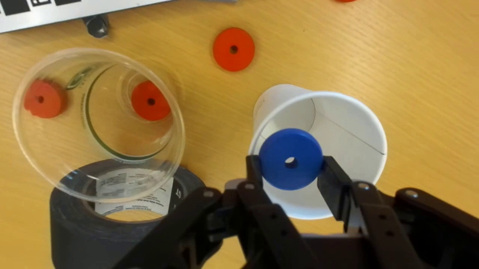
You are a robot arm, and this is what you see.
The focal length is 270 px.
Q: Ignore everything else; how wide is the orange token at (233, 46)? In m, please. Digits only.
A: 0.036
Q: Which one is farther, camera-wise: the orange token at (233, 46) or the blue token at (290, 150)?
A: orange token
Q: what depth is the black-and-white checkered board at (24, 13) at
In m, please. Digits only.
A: 0.212
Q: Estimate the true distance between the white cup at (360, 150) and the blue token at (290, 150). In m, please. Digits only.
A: 0.060
